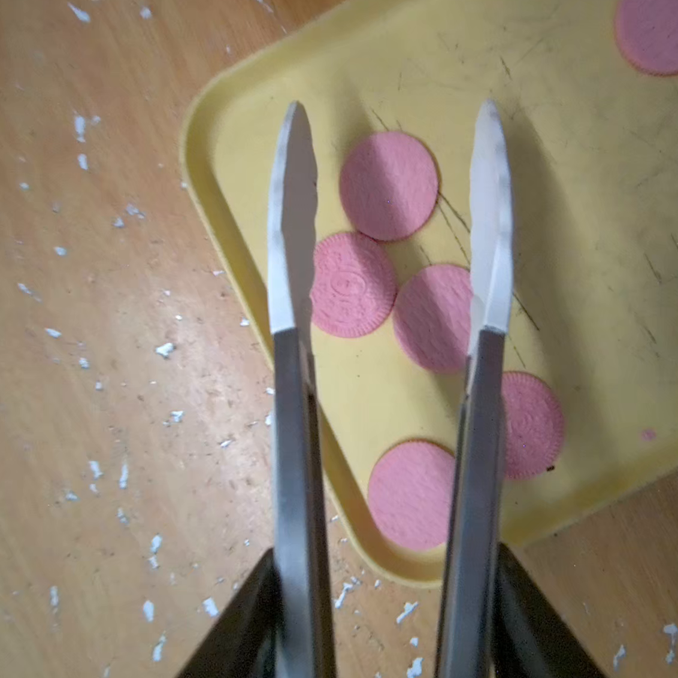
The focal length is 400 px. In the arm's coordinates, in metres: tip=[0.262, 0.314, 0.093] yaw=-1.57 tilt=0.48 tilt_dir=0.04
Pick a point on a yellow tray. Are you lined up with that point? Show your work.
Yellow tray: at (666, 230)
Spot straight below the gripper: (381, 467)
Offset right in the image ≈ 0.120 m
Offset up in the image ≈ 0.095 m
Image right, in the arm's axes = (cos(yaw), sin(yaw)) = (cos(-1.57), sin(-1.57)) = (0.001, -1.000)
Image up, in the arm's axes = (-sin(yaw), cos(yaw)) = (1.000, 0.001)
Move = offset right · image right + offset up · image up = 0.120 · (0.001, -1.000) + 0.095 · (1.000, 0.001) = (0.095, -0.120) m
Goal = tip + move = (0.262, 0.314) + (0.095, -0.120) = (0.357, 0.194) m
Distance to move = √(0.095² + (-0.120)²) = 0.153 m
Lined up (within 0.02 m)? 0.153 ≥ 0.02, so no
